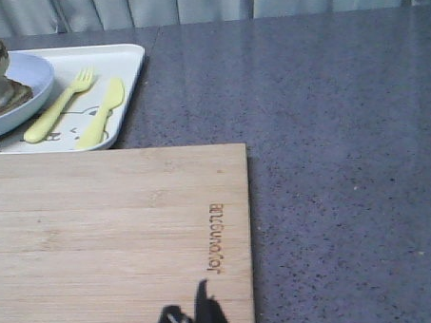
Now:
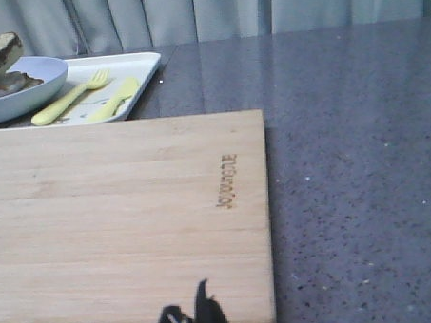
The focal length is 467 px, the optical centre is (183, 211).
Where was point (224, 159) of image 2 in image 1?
[212, 209]
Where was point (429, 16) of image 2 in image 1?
[407, 6]
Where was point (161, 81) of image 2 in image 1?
[146, 82]
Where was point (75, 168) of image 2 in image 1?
[76, 213]
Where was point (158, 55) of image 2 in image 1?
[142, 49]
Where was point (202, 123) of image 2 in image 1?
[190, 159]
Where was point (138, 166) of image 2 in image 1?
[134, 214]
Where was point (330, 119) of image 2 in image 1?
[307, 149]
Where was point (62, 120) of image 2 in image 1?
[53, 135]
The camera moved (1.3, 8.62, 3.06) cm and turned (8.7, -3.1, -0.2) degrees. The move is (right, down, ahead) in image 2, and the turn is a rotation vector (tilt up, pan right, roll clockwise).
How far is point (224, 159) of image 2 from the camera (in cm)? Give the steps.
Match in image 1: (212, 209)
Lens distortion: small
With the camera's turn undone = (212, 209) rotated by (-8.7, 3.1, 0.2) degrees = (238, 281)
Shift in y = 281 − 159 = 122 px
Pixels from centre = 281 − 211 = 70 px
Depth = (focal length × move down − pixels from centre × move ahead) / shift = (467 × 8.62 − 70 × 3.06) / 122 = (4025.54 − 214.2) / 122 = 3811.34 / 122 = 31.2 cm
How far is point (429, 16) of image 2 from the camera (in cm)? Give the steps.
Match in image 1: (407, 6)
Lens distortion: small
With the camera's turn undone = (407, 6) rotated by (-8.7, 3.1, 0.2) degrees = (427, 82)
Shift in y = 82 − 16 = 66 px
Pixels from centre = 82 − 211 = -129 px
Depth = (focal length × move down − pixels from centre × move ahead) / shift = (467 × 8.62 − (-129) × 3.06) / 66 = (4025.54 − (-394.74)) / 66 = 4420.28 / 66 = 67.0 cm
